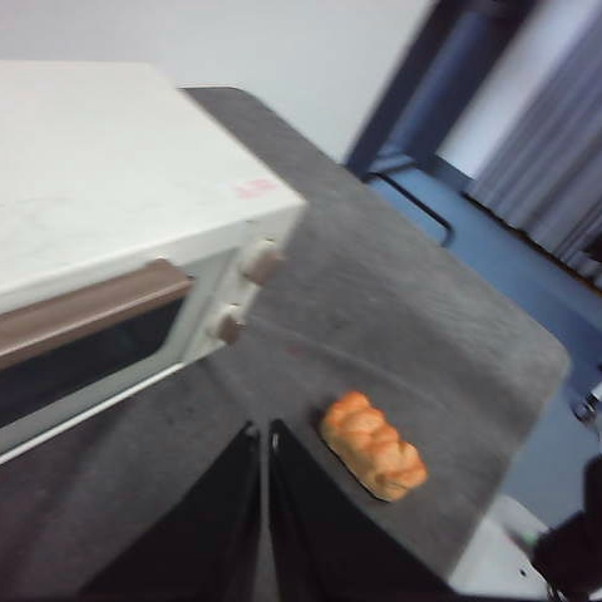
Looking through the camera, the bread at (x=385, y=463) is about 51.0 cm away.
The lateral offset of the bread at (x=385, y=463) from the gripper fingertips is 10.7 cm to the right.
Aligning the fingers with the bread at (x=385, y=463), as seen in the wrist camera, takes a vertical move of 24.3 cm down.
